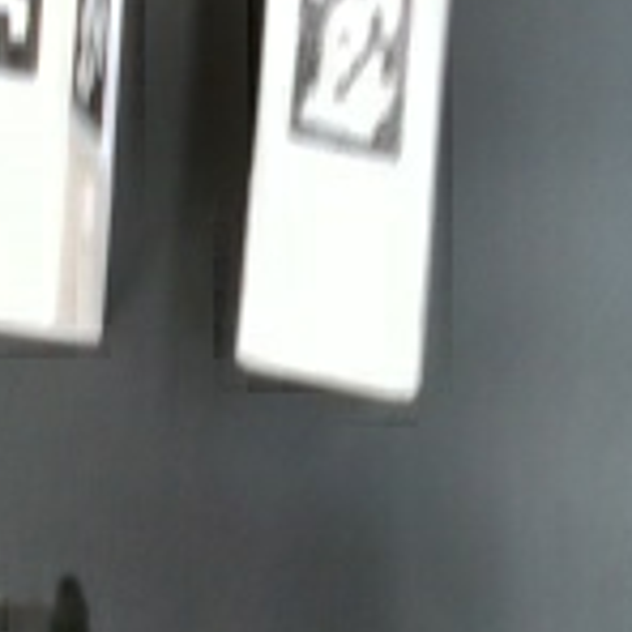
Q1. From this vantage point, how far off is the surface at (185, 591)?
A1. 5.4 in

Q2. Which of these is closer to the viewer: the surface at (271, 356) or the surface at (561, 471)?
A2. The surface at (271, 356)

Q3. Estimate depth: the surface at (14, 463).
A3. 5.4 in

